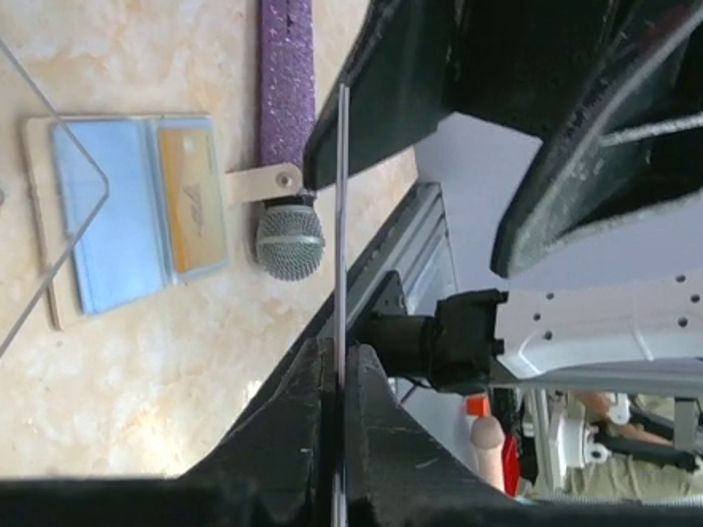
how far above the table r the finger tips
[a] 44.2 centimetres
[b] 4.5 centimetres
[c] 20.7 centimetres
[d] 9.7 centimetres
[c]
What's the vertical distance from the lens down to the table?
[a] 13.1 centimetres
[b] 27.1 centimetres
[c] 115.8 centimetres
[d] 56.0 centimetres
[b]
